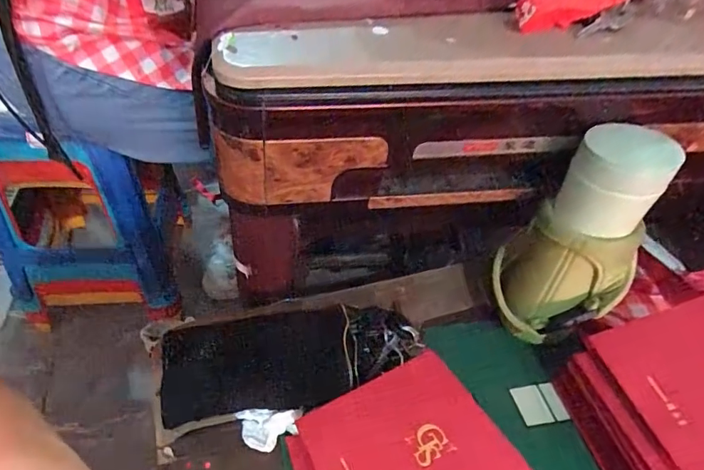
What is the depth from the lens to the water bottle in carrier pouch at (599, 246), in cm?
41.9
